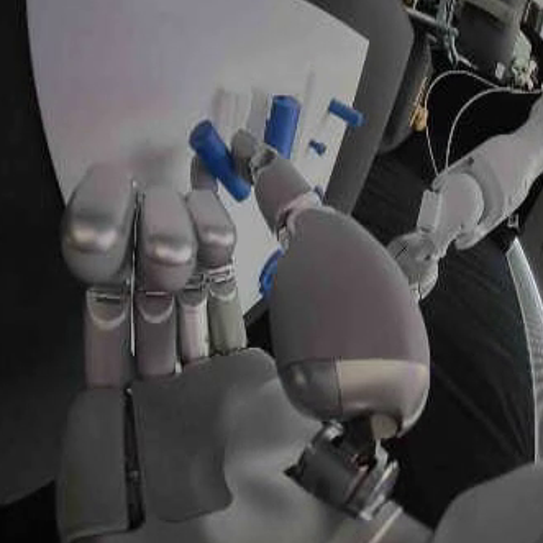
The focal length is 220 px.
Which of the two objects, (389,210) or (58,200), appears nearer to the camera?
(58,200)

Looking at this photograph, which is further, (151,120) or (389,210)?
(389,210)

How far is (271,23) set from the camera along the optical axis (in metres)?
0.119

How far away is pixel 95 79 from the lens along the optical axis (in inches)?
2.56

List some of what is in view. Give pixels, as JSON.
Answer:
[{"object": "small blue peg", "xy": [219, 156]}]

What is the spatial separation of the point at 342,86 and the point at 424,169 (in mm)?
2918

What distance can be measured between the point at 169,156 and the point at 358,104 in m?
0.348

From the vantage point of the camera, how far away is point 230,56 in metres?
0.114

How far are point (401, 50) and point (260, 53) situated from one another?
0.508 metres

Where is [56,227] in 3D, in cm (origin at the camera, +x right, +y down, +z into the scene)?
(-12.5, -1.5, 8.8)

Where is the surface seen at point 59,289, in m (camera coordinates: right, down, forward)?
(-0.143, 0.017, 0.107)

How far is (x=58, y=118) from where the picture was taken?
0.060 meters

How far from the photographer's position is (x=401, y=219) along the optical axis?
1604 millimetres

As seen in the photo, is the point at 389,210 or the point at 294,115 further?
the point at 389,210

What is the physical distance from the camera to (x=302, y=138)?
0.751 feet

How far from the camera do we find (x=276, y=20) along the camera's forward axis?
0.120 metres

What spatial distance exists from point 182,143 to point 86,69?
0.240 ft

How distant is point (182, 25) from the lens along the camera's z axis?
81 mm
